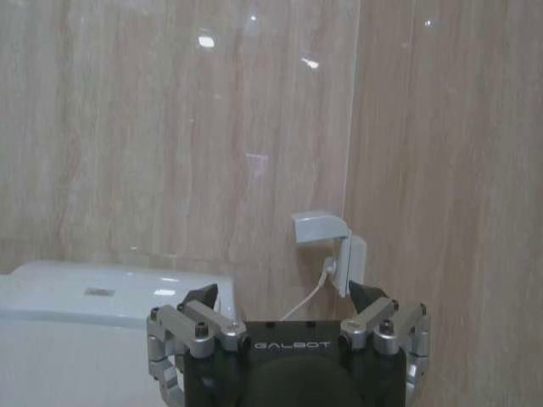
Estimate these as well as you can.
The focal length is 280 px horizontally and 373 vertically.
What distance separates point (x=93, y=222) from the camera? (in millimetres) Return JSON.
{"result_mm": 641}

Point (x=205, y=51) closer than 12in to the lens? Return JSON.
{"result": false}

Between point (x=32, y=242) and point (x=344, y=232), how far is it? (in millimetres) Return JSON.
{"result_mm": 704}

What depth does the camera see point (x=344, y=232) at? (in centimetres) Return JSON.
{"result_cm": 56.5}

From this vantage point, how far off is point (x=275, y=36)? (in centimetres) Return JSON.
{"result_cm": 69.1}

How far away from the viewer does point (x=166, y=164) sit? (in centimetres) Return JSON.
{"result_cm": 65.8}

